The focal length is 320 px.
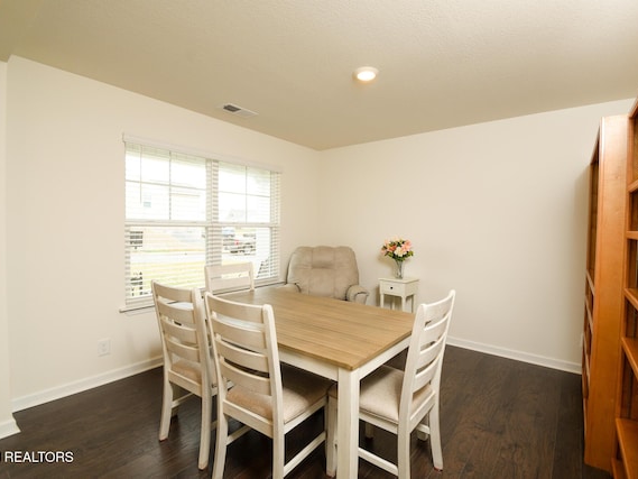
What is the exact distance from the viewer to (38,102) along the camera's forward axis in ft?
7.37

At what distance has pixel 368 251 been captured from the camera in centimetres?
405

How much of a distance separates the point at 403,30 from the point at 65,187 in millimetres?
2482

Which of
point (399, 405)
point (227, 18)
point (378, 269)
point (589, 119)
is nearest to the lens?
point (399, 405)

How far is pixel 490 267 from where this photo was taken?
10.4 ft

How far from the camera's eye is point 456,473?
5.27ft

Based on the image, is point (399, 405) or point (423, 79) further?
point (423, 79)

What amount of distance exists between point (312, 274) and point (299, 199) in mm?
1051

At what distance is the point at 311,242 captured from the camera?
14.7ft

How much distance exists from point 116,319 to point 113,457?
46.1 inches

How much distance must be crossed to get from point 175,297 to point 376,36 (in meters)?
1.78

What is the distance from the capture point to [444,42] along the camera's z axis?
5.98 ft

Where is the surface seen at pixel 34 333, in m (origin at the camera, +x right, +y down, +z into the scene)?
(-1.94, 0.64, 2.28)

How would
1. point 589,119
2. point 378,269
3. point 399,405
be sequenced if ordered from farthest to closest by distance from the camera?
1. point 378,269
2. point 589,119
3. point 399,405

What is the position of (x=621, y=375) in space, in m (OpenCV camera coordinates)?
(1.46, 0.66, 1.50)

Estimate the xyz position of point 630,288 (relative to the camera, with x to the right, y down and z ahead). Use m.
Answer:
(1.49, 0.24, 1.48)

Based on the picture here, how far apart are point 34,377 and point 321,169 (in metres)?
3.56

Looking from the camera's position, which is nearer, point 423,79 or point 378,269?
point 423,79

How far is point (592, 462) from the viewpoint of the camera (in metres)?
1.63

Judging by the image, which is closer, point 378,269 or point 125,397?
point 125,397

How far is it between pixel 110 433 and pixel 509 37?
10.6 ft

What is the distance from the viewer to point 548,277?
2.86 m

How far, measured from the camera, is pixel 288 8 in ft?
5.24
